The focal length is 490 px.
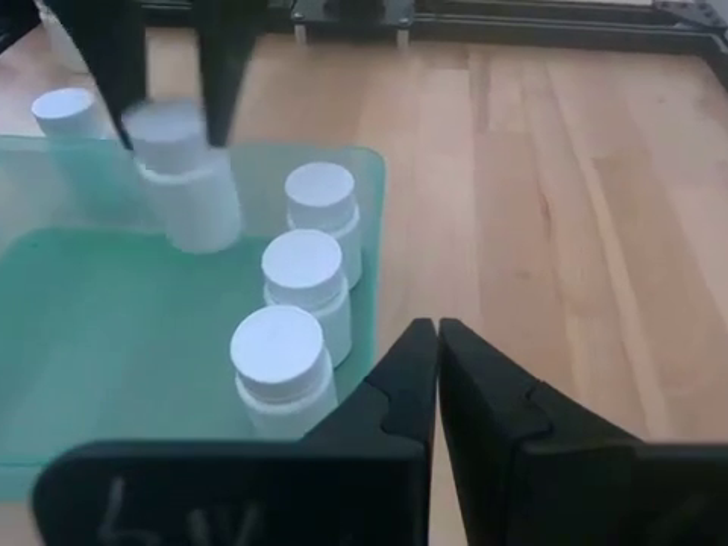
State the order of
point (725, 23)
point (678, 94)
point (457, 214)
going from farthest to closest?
1. point (725, 23)
2. point (678, 94)
3. point (457, 214)

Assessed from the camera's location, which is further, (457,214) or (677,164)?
(677,164)

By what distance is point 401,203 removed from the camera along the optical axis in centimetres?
34.8

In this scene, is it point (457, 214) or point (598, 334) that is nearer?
point (598, 334)

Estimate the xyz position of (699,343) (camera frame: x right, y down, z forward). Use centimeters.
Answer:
(19.0, 4.0, 26.5)

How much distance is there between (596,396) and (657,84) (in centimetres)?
36.3

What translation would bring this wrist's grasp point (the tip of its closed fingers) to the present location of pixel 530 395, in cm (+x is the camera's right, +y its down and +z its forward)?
(0.8, -0.2, -4.0)

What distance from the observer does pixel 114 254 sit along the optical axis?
0.320 m

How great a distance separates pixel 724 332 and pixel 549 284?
10.1 cm

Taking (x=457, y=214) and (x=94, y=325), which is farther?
(x=457, y=214)

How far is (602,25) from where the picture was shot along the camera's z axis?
500 millimetres

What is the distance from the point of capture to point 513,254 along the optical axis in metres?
0.313

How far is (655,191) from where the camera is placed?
1.153ft

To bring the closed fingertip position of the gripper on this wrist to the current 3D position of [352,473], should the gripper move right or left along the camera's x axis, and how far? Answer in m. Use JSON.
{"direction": "left", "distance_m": 0.017}

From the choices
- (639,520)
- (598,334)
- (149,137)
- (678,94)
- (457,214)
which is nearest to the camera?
(639,520)

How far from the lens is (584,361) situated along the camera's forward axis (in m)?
0.260

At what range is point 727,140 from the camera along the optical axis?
39.3 cm

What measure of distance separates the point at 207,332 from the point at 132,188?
10.9cm

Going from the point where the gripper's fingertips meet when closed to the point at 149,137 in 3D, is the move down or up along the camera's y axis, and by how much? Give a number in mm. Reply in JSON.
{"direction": "up", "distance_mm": 77}

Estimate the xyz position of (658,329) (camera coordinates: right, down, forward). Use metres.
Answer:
(0.170, 0.033, 0.272)

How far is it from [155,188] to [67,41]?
1.100 feet

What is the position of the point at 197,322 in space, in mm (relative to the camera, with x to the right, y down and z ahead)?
(-94, 28, 284)

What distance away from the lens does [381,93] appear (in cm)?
45.0

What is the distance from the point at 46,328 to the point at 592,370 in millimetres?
304

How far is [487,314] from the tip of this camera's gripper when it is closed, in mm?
183

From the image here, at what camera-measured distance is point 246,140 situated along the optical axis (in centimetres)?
40.3

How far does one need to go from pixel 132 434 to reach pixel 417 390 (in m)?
0.216
